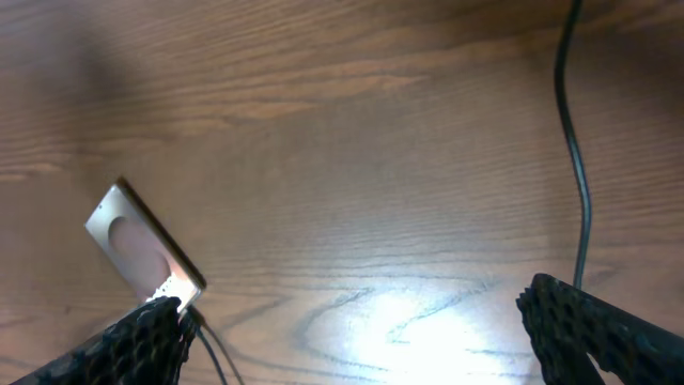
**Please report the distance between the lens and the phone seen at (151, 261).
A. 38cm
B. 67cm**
A

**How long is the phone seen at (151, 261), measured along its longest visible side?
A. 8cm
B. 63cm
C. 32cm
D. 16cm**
D

